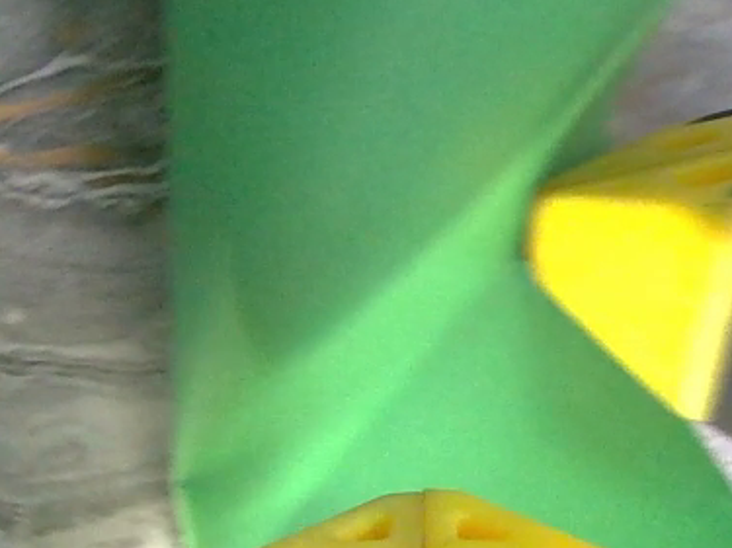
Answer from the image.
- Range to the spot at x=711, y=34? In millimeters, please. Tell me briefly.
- Relative to the camera, the spot at x=711, y=34 sits at a depth of 163 mm.
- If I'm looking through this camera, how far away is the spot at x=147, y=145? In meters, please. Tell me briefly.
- In camera coordinates, the spot at x=147, y=145 has a depth of 0.08 m.
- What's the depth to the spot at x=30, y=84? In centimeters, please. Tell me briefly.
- Along the camera's viewing axis, the spot at x=30, y=84 is 7 cm out.
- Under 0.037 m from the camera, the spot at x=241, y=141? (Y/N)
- N
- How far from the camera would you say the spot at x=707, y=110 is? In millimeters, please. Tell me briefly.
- The z-distance from the camera to the spot at x=707, y=110 is 170 mm.
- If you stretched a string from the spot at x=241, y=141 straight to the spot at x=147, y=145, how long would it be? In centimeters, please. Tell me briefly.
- Between the spot at x=241, y=141 and the spot at x=147, y=145, the distance is 1 cm.
